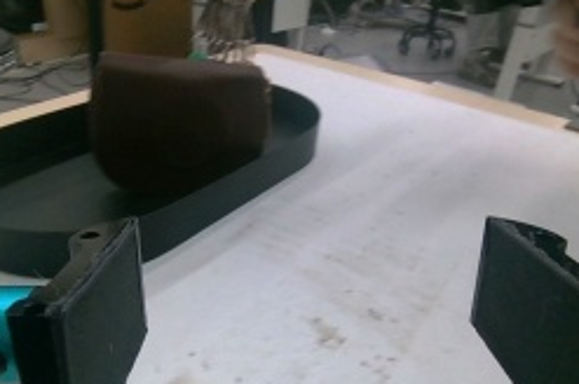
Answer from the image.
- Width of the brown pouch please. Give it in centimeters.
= 11
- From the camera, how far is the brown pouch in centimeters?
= 30
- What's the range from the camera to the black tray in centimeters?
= 34
